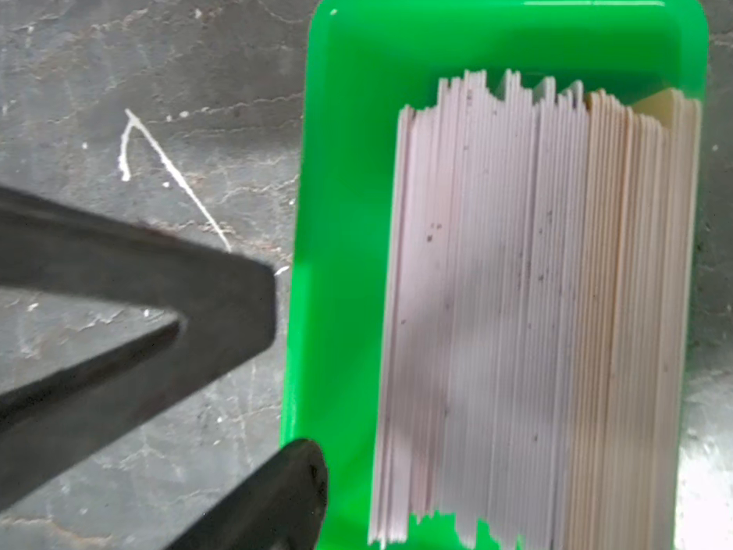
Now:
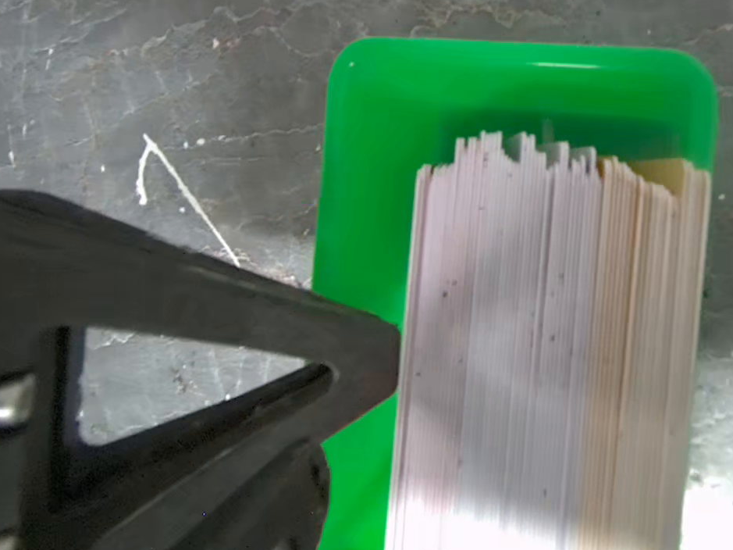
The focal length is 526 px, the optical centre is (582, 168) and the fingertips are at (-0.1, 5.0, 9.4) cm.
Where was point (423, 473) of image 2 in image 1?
[409, 423]
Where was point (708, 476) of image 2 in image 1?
[706, 434]
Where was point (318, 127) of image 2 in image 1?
[302, 92]
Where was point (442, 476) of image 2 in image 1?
[429, 426]
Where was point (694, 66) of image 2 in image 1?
out of view
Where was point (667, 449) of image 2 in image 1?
[661, 386]
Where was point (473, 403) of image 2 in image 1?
[460, 349]
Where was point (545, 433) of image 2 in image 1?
[534, 377]
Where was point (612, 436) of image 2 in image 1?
[604, 376]
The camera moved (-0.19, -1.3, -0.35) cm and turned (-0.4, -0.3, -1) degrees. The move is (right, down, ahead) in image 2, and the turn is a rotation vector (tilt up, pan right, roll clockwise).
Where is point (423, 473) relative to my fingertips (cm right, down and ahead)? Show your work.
Match in image 1: (409, 423)
Lens distortion: small
With the camera's turn undone = (409, 423) rotated by (0.4, 0.3, 1) degrees = (408, 415)
Disparity in y = 415 - 473 = -58 px
Pixels from centre = 415 - 168 = 247 px
Depth = (focal length * move down - pixels from centre * move ahead) / disparity = (526 * (-1.3) - 247 * (-0.35)) / (-58) = (-683.8 - (-86.45)) / (-58) = -597.35 / (-58) = 10.3 cm
Right of the camera: about -3.1 cm
Down from the camera: about 5.6 cm
From the fingertips = (right, down, depth) - fingertips = (-3.1, 5.6, 10.3) - (-0.1, 5.0, 9.4) = (-3.0, 0.6, 0.9) cm
Would closing now pinch that exact spot? maybe
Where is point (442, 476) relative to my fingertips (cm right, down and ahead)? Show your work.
Match in image 1: (429, 426)
Lens distortion: small
With the camera's turn undone = (429, 426) rotated by (0.4, 0.3, 1) degrees = (428, 418)
Disparity in y = 418 - 476 = -58 px
Pixels from centre = 418 - 168 = 250 px
Depth = (focal length * move down - pixels from centre * move ahead) / disparity = (526 * (-1.3) - 250 * (-0.35)) / (-58) = (-683.8 - (-87.5)) / (-58) = -596.3 / (-58) = 10.3 cm
Right of the camera: about -2.7 cm
Down from the camera: about 5.7 cm
From the fingertips = (right, down, depth) - fingertips = (-2.7, 5.7, 10.3) - (-0.1, 5.0, 9.4) = (-2.6, 0.7, 0.9) cm
Would closing now pinch that exact spot? maybe
